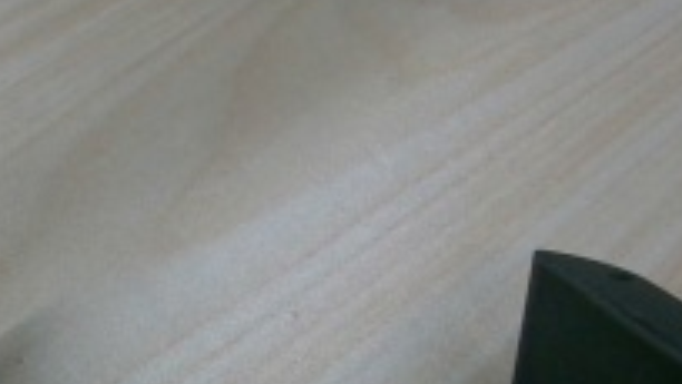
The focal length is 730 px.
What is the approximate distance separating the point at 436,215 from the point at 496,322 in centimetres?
2.0

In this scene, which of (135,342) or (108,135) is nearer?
(135,342)

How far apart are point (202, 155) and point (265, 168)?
0.037 ft

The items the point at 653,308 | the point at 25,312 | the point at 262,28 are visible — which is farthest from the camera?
the point at 262,28

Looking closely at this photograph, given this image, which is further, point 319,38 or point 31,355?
point 319,38

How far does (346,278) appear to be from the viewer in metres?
0.12

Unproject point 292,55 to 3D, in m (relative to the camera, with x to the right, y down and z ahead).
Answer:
(-0.010, -0.026, 0.142)

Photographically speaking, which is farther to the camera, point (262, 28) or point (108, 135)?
point (262, 28)

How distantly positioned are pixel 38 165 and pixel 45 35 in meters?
0.03

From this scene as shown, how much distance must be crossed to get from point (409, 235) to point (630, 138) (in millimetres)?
47

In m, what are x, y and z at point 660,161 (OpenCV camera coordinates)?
(0.054, -0.005, 0.141)

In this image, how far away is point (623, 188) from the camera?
5.35 inches

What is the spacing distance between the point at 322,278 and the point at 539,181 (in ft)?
0.14

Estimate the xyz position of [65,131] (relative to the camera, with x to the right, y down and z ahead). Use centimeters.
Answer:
(-4.9, -1.1, 12.3)

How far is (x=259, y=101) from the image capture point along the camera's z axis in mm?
134

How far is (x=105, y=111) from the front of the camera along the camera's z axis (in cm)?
12.7

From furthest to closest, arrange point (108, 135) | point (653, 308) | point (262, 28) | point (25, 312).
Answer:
point (262, 28)
point (108, 135)
point (25, 312)
point (653, 308)

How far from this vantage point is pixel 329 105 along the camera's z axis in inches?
5.35

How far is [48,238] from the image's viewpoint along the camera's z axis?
11.1 centimetres

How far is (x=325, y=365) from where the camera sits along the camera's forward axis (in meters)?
0.11

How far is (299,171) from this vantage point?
0.13 metres

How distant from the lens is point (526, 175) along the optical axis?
134 mm

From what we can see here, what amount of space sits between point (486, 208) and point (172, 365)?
2.32 inches
